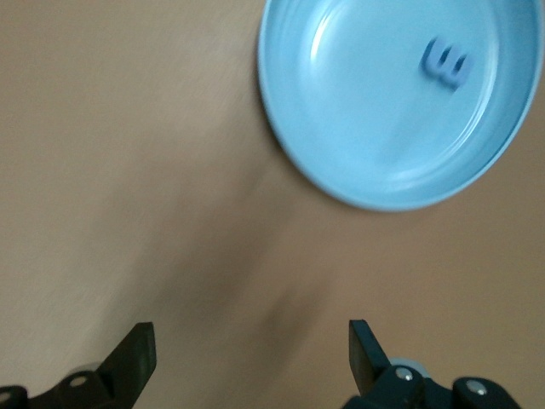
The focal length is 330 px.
Given the gripper's current pointing direction, how far ahead of the fingertips is the blue plate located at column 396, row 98 (cm)? 8.8
Relative to the hand, does the blue plate fall on the left or right? right
Please report the up or down distance, in the wrist camera image, between the gripper's pointing line and the blue plate. Use cm. up 12.8
